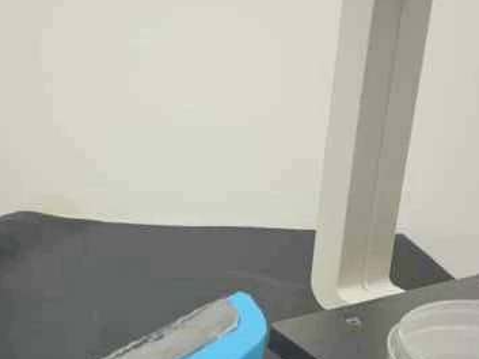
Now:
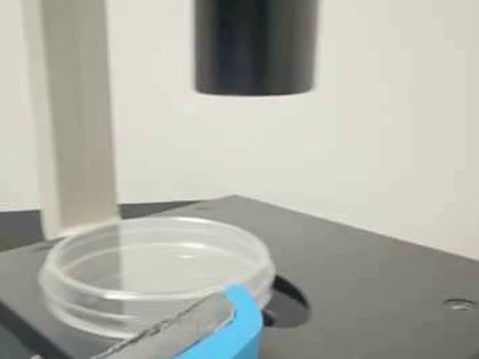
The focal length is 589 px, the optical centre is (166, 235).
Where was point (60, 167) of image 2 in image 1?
[348, 225]
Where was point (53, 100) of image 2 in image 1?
[352, 159]
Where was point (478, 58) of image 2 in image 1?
out of view
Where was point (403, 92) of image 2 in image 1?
out of view
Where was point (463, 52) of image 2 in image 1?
out of view
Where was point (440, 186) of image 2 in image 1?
out of view
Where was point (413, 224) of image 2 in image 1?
out of view
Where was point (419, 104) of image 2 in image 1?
out of view
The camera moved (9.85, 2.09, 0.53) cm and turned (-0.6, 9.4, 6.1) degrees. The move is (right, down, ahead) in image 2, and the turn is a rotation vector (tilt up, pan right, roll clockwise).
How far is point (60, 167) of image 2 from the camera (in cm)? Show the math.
Same point in image 1: (348, 225)
Lens distortion: small
With the camera's turn undone = (348, 225) rotated by (0.6, -9.4, -6.1) degrees = (244, 206)
Parallax in x = 244 − 60 = 184 px
Pixels from centre = 244 − 166 = 78 px
Depth = (focal length × move right − pixels from centre × move ahead) ÷ parallax = (589 × 9.85 − 78 × 0.53) ÷ 184 = (5801.65 − 41.34) ÷ 184 = 5760.31 ÷ 184 = 31.3 cm
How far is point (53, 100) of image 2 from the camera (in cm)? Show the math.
Same point in image 1: (352, 159)
Lens distortion: small
With the camera's turn undone = (352, 159) rotated by (0.6, -9.4, -6.1) degrees = (241, 142)
Parallax in x = 241 − 53 = 188 px
Pixels from centre = 241 − 166 = 75 px
Depth = (focal length × move right − pixels from centre × move ahead) ÷ parallax = (589 × 9.85 − 75 × 0.53) ÷ 188 = (5801.65 − 39.75) ÷ 188 = 5761.9 ÷ 188 = 30.6 cm
